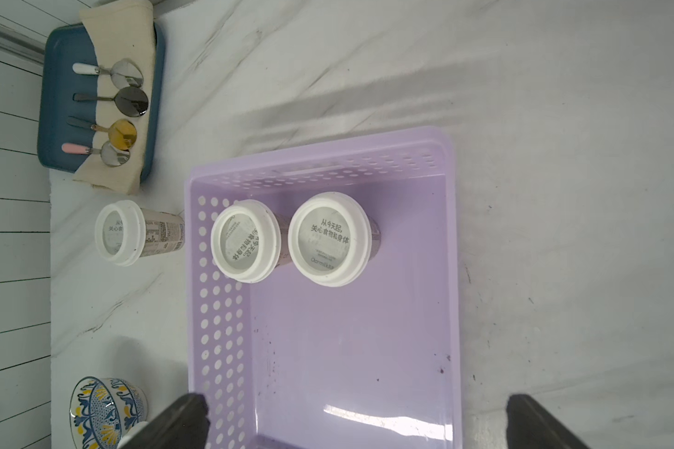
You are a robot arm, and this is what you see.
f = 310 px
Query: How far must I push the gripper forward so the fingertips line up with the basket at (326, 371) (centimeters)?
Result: The basket at (326, 371): 17.4 cm.
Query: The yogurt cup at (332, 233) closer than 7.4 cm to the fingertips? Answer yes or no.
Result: No.
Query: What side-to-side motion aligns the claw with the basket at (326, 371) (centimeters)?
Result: 3.4 cm to the left.
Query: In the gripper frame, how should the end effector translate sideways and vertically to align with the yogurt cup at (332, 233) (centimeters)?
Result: Go 2.1 cm to the left and 2.2 cm down.
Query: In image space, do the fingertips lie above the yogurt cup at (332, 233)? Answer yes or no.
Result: No.
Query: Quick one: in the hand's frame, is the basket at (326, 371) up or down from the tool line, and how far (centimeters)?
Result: The up/down move of the end effector in its own frame that lines it up with the basket at (326, 371) is 18.5 cm down.
